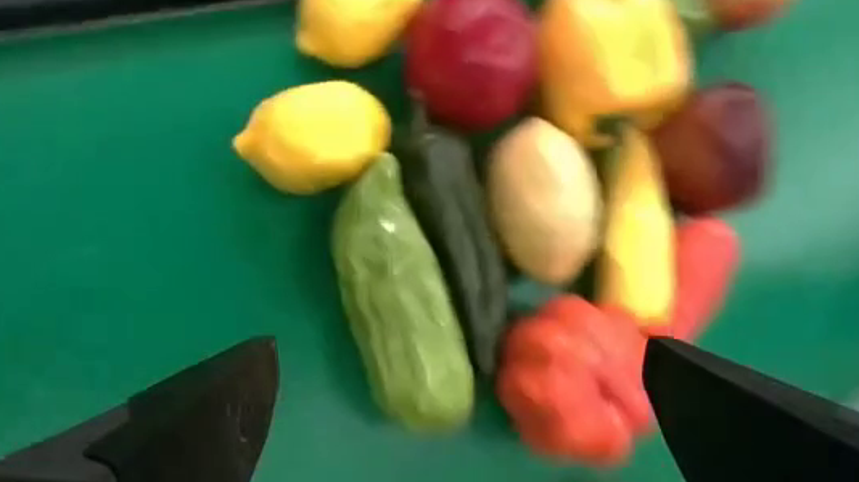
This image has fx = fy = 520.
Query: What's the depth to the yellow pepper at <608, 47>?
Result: 0.248 m
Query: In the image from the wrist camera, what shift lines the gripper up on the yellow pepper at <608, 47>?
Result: Right 0.080 m; up 0.072 m
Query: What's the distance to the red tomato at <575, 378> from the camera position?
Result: 0.238 m
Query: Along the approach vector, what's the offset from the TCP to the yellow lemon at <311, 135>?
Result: 0.136 m
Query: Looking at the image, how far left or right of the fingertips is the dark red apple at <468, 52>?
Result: Right 0.012 m
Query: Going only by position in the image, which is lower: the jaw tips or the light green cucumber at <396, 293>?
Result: The jaw tips
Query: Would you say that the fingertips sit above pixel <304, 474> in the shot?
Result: Yes
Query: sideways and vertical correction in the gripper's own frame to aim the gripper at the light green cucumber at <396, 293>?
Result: Left 0.021 m; down 0.030 m
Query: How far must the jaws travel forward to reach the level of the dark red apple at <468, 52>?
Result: 0.164 m
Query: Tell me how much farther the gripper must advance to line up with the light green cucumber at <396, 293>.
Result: 0.112 m
